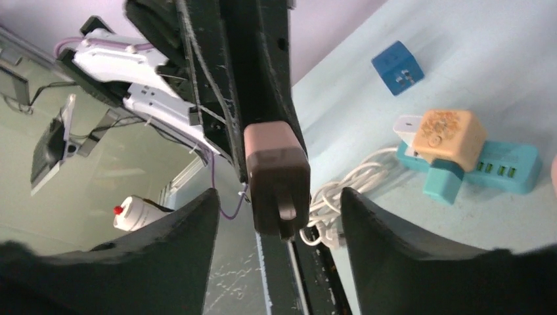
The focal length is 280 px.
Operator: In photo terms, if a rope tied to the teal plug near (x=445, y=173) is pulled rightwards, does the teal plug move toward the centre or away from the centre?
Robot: away from the centre
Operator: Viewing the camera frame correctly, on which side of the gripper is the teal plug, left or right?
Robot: right
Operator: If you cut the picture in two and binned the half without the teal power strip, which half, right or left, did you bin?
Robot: left
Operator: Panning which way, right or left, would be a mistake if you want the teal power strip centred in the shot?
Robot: left
